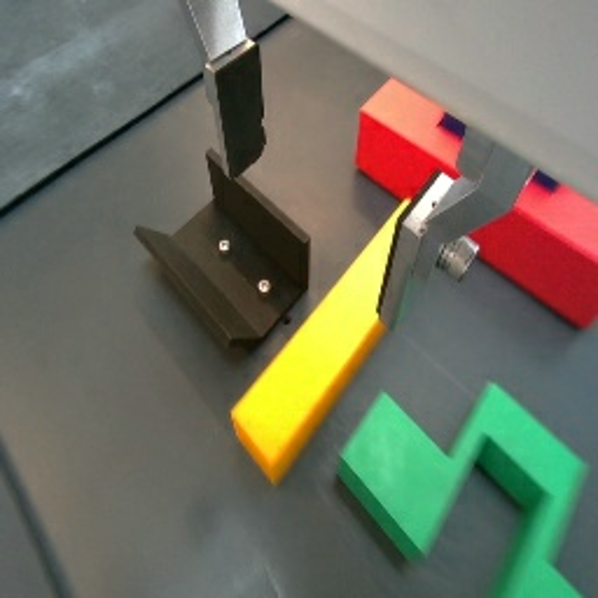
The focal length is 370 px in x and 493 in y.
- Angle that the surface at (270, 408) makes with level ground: 2 deg
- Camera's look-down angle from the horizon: 55 deg
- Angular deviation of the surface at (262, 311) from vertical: 89 deg
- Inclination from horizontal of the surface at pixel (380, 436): 0 deg
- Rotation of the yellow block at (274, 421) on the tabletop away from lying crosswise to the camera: 47 deg
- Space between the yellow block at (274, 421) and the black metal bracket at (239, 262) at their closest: 2.8 cm
